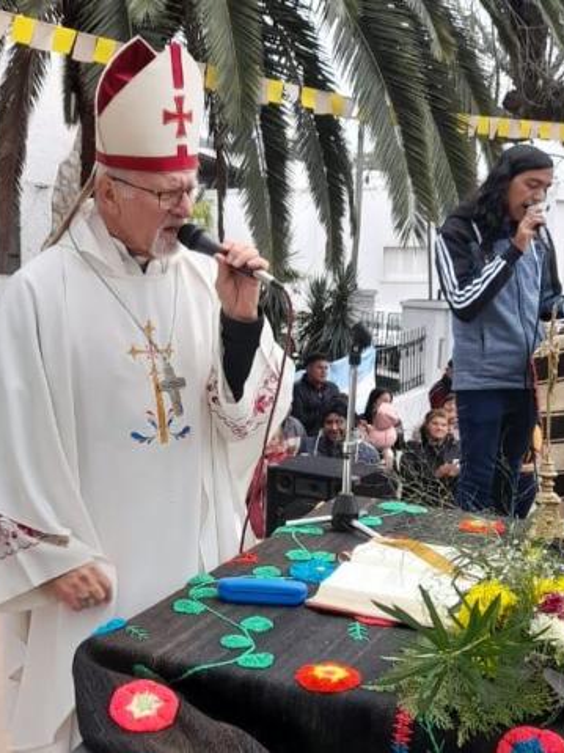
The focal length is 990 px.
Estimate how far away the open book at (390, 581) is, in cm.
178.1
